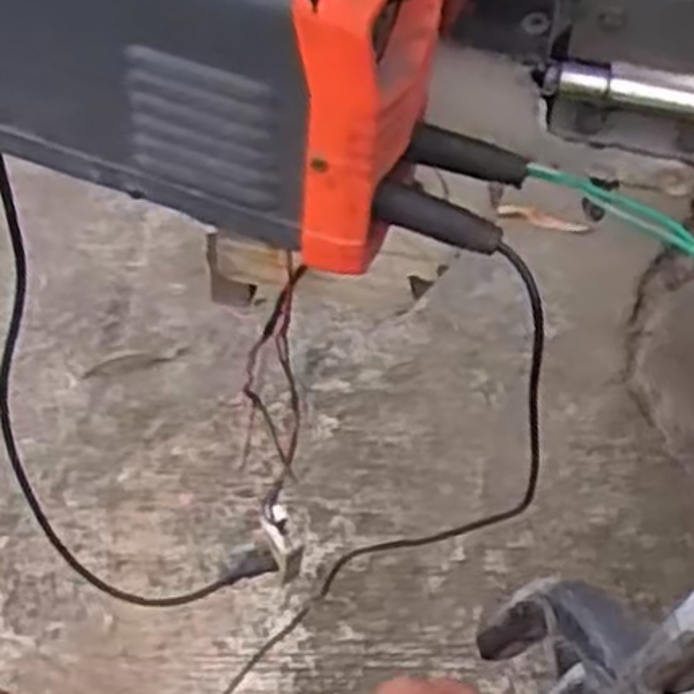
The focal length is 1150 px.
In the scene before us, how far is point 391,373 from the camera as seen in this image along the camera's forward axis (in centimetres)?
200.1

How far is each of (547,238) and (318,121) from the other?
1.666 meters

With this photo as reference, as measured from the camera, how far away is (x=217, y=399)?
202.1 cm

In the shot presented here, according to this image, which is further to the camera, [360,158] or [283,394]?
[283,394]

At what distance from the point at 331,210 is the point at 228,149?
0.187ft

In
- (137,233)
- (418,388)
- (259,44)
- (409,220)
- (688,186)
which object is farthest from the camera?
(137,233)

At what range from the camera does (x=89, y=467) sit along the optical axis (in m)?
1.984

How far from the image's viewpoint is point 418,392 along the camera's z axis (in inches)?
77.12

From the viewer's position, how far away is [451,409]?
1.916 metres

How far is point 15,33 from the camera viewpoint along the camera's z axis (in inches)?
21.38

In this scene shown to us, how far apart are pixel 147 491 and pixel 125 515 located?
0.195 ft

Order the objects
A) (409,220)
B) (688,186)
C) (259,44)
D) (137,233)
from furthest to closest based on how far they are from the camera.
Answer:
(137,233), (688,186), (409,220), (259,44)

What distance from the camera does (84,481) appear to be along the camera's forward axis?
6.423 ft

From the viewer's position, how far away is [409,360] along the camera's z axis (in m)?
2.014

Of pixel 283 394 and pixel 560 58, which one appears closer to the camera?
pixel 560 58

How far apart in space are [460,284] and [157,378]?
1.900 ft

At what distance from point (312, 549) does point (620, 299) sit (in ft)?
2.319

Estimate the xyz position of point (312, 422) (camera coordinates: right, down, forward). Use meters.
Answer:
(-0.058, 0.126, 1.940)

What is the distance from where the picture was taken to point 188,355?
2125 millimetres

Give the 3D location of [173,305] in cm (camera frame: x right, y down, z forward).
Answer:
(-33.7, -8.1, 224.3)

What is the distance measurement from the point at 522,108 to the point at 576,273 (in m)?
1.455

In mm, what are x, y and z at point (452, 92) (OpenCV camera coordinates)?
(61, -146, 655)

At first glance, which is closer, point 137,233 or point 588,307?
point 588,307
